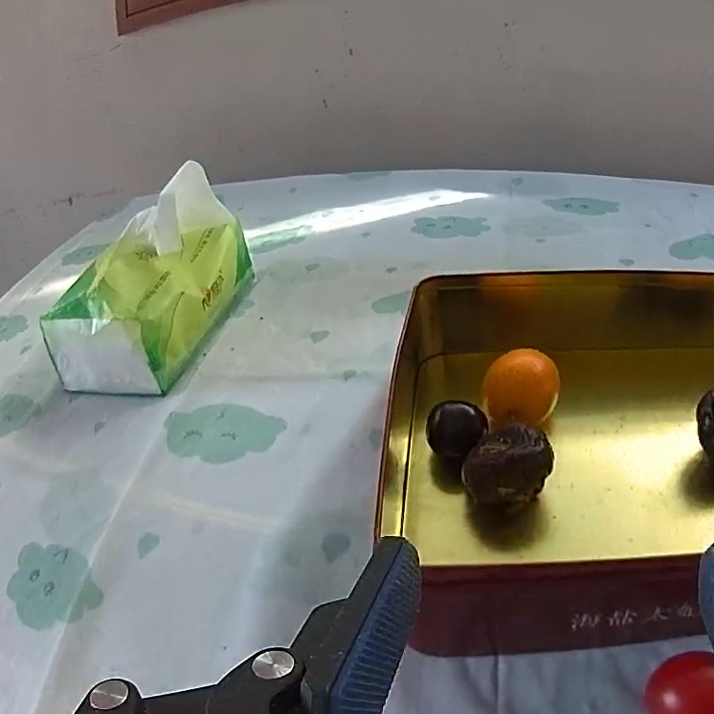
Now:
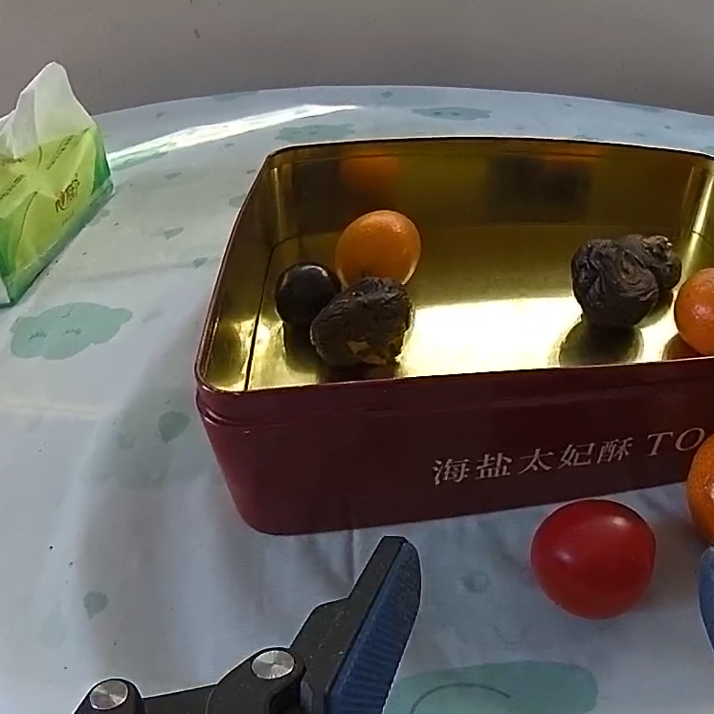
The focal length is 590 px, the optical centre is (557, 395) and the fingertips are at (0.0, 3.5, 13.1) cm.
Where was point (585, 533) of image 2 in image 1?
[691, 678]
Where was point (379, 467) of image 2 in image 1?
[523, 604]
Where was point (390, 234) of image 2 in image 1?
[531, 374]
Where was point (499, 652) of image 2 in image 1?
out of view
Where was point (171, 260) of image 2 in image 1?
[321, 370]
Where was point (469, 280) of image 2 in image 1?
[602, 409]
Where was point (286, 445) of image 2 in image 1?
[442, 578]
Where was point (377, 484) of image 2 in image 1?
[521, 618]
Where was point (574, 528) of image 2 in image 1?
[683, 674]
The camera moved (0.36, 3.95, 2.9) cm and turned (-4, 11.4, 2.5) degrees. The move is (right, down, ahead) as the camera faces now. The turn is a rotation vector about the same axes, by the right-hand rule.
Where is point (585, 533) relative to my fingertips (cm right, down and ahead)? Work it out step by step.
Same point in image 1: (691, 678)
Lens distortion: too large to triangulate
Estimated depth: about 13.7 cm
Right of the camera = (x - centre x) * depth / focal length = (585 - 557) * 13.7 / 590 = 0.7 cm
Down from the camera = (y - centre y) * depth / focal length = (533 - 395) * 13.7 / 590 = 3.2 cm
From the fingertips = (right, down, depth) - fingertips = (0.7, 3.2, 13.7) - (0.0, 3.5, 13.1) = (0.7, -0.3, 0.6) cm
Between the fingers? maybe
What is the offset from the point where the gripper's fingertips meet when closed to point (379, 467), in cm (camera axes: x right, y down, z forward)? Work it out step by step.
Same point in image 1: (523, 604)
Lens distortion: too large to triangulate
Estimated depth: about 14.2 cm
Right of the camera: about -4.5 cm
Down from the camera: about 1.8 cm
From the fingertips = (right, down, depth) - fingertips = (-4.5, 1.8, 14.2) - (0.0, 3.5, 13.1) = (-4.5, -1.7, 1.1) cm
Between the fingers? no
